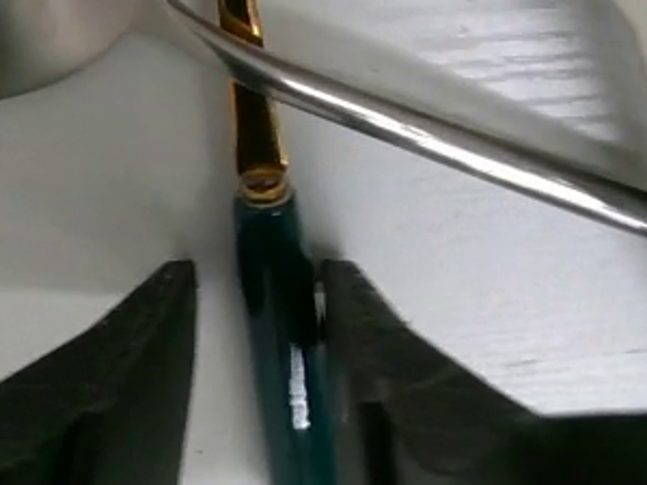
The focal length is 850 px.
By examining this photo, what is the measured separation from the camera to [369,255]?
149mm

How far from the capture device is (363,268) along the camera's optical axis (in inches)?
5.95

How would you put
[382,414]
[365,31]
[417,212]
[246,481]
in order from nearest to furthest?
[382,414]
[365,31]
[417,212]
[246,481]

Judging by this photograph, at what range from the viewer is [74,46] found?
0.117 m

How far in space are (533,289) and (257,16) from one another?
73 mm

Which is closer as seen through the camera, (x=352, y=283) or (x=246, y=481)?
(x=352, y=283)

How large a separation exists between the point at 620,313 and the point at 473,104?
5.6 centimetres

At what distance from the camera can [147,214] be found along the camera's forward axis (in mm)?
141

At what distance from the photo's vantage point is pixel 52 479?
0.062m

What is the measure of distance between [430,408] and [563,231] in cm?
7.6

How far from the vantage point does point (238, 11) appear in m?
0.118

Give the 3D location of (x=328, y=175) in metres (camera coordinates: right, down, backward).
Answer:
(0.001, -0.011, -0.139)

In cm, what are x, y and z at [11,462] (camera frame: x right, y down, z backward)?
(-2.3, 1.6, -6.1)

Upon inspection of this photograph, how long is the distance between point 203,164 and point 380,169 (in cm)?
2.9

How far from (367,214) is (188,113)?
0.115ft

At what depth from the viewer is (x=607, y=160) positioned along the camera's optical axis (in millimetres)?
141

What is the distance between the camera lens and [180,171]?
13.6 cm

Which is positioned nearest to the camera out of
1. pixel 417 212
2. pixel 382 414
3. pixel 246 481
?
pixel 382 414

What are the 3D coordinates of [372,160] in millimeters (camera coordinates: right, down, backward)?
(8, -13, -138)

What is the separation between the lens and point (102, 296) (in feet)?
0.493

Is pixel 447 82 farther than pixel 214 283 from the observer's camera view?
No

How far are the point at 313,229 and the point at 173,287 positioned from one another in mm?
29

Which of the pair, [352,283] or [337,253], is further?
[337,253]
